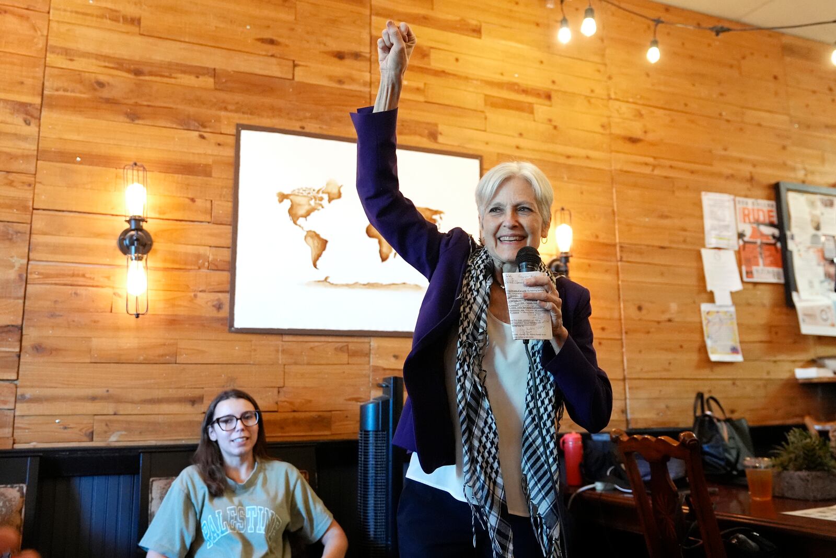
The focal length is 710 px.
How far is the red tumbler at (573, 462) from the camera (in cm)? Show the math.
Opposite edges: (570, 432), (577, 487)
Actual size: about 24.3 cm
Size in the image = sqrt((577 - 570)^2 + (487 - 432)^2) = 55 px
Depth = focal length * actual size / size in the image = 710 * 24.3 / 55 = 313.7 cm
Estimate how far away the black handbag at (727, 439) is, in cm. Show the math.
Opposite edges: (701, 392), (727, 475)
Actual size: about 39.0 cm
Size in the image = sqrt((727 - 701)^2 + (475 - 392)^2) = 87 px
Depth = focal length * actual size / size in the image = 710 * 39.0 / 87 = 318.3 cm
